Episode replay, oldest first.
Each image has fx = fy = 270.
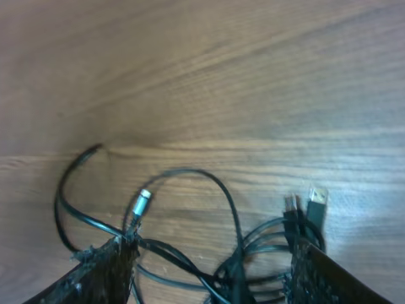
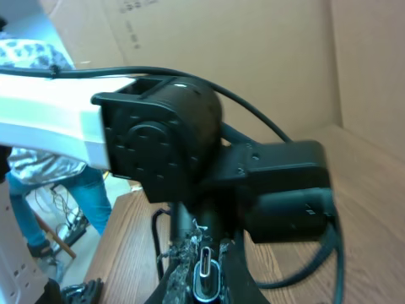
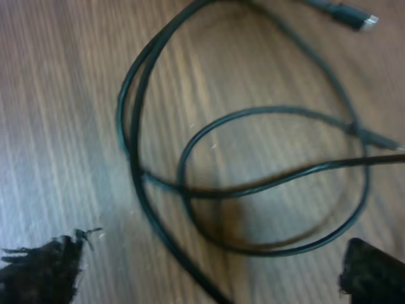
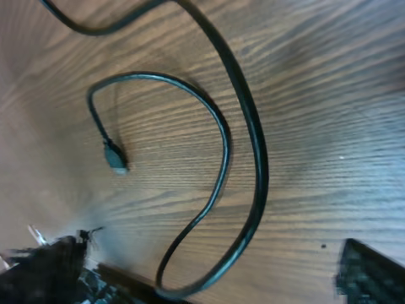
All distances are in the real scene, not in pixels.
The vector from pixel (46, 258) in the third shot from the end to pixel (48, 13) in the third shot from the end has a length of 69.1in.
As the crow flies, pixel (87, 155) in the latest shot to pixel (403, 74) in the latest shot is 12.4in.
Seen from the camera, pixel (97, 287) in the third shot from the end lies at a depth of 22.6in.
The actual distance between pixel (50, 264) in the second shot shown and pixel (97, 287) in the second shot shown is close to 67.4in.
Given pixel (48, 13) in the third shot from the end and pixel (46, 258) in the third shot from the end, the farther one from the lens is pixel (46, 258) in the third shot from the end.
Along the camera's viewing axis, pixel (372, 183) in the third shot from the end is 23.7in out.
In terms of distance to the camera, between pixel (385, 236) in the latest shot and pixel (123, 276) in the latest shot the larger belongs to pixel (123, 276) in the latest shot.
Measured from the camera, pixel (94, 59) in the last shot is 8.7in away.
